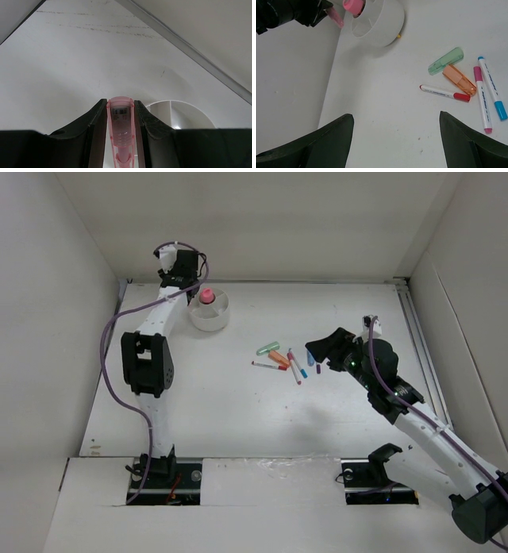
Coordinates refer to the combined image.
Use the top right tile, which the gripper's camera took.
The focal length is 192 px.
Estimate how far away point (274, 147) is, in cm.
70.5
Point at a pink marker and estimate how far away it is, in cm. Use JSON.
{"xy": [482, 99], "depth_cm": 33.7}
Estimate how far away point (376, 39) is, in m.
0.52
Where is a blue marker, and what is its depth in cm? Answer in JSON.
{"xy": [492, 94], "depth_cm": 32.9}
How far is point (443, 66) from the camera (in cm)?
41.3
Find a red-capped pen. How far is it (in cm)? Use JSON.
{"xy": [444, 92], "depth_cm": 39.3}
